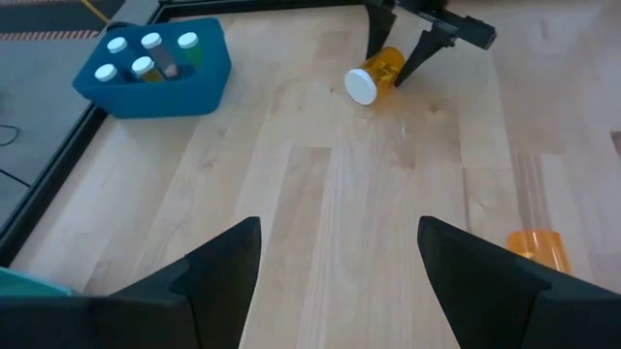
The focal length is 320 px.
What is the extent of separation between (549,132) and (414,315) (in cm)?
23.8

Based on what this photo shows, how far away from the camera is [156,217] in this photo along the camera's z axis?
35.6 centimetres

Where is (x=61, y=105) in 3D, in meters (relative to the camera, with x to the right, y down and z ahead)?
(-1.565, -0.450, 1.935)

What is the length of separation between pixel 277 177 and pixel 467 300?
0.288m

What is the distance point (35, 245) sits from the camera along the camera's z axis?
364 mm

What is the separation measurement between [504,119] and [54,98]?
8.250 feet

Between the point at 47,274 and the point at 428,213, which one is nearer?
the point at 428,213

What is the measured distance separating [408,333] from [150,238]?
0.277 metres

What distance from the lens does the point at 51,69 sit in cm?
215.7

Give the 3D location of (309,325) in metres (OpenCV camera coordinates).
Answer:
(-0.003, 0.128, 0.270)

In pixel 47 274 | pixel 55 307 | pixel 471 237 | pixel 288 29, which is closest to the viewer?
pixel 55 307

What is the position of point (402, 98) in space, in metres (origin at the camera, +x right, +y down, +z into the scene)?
(0.109, -0.096, 0.383)

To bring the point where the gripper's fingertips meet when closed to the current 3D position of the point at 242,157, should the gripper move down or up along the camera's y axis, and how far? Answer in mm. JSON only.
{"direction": "up", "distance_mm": 43}

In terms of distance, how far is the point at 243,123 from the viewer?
1.337 ft

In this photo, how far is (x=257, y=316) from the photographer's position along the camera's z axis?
0.923 feet

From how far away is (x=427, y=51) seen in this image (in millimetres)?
346

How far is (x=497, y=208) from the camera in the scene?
293mm

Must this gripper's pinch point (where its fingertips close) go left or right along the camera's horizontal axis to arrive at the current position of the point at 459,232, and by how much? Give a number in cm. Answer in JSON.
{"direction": "right", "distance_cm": 3.3}

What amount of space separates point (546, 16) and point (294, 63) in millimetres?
341

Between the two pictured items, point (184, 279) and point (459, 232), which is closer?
point (184, 279)

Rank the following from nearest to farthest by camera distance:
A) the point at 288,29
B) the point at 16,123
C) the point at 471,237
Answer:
the point at 471,237 < the point at 288,29 < the point at 16,123

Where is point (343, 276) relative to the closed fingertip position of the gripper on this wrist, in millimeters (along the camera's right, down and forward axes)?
(17, 72, 176)

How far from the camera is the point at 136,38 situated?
1.487ft

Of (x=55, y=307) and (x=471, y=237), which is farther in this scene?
(x=471, y=237)

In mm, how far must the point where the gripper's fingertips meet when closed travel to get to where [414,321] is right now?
193

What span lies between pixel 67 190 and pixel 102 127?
104mm

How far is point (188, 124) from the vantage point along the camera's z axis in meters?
0.425
